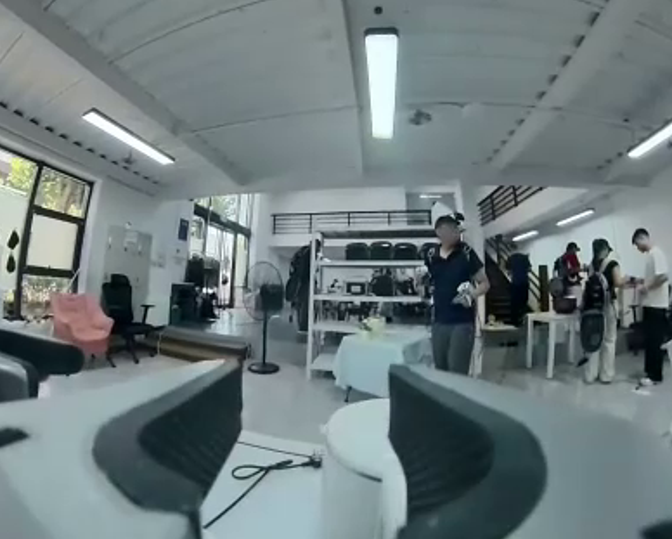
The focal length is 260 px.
The image puts the spot at pixel (94,165) at a depth of 8.9 feet.
Relative to the camera, the spot at pixel (187,279) sits at a depth of 15.3 feet.
The depth of the spot at pixel (368,231) is 10.4 feet.
In the comparison between the spot at pixel (421,175) and the spot at pixel (497,146), the closer to the camera is the spot at pixel (497,146).
Out of the spot at pixel (508,366) and the spot at pixel (350,349), closest to the camera is the spot at pixel (350,349).
Taking depth into account, the spot at pixel (187,279) and the spot at pixel (497,146) are 18.2 feet apart.
